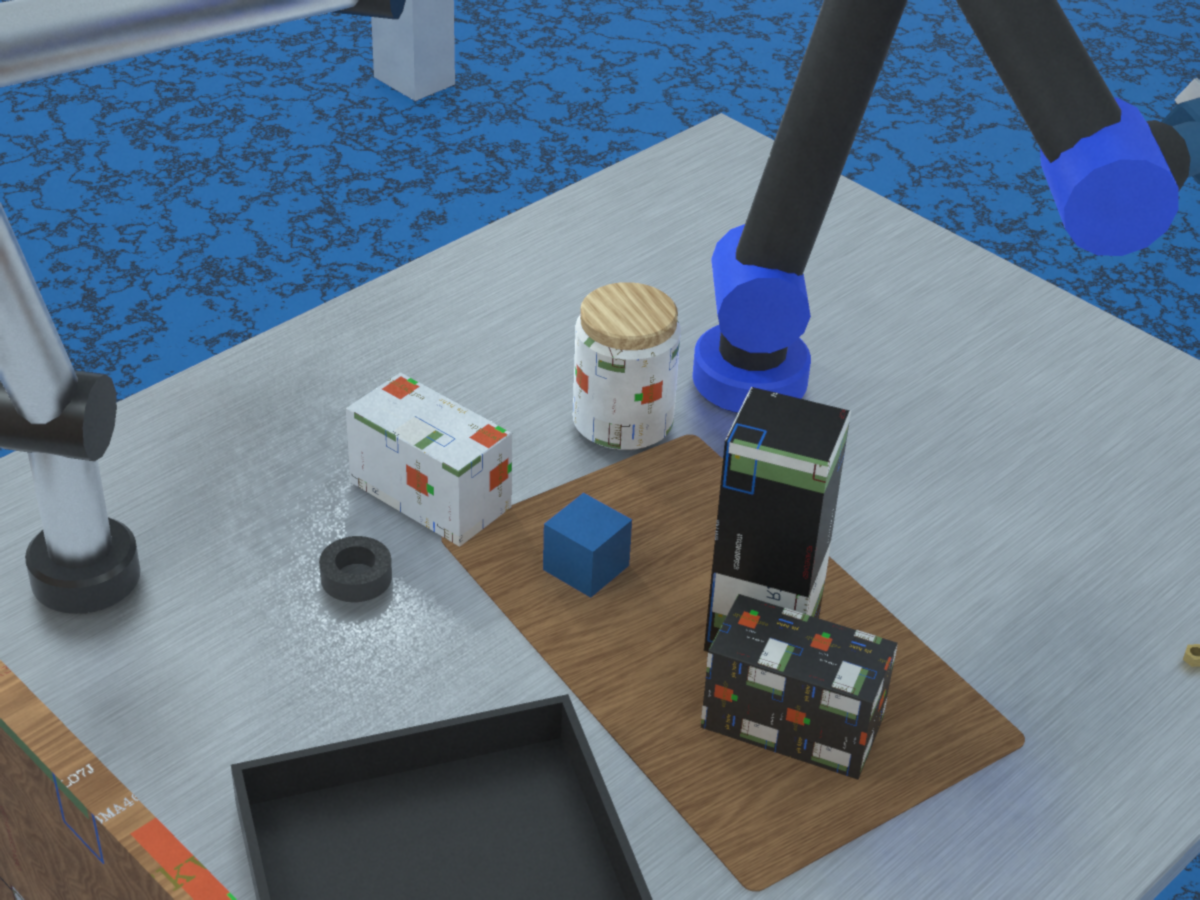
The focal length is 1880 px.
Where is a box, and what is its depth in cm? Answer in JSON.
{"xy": [797, 685], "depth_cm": 131.3}
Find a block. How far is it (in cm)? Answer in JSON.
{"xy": [587, 544], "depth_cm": 145.6}
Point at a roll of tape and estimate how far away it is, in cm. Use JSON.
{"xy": [359, 582], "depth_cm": 146.1}
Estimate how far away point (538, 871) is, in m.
1.27
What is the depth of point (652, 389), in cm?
158.1
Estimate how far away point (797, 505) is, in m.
1.32
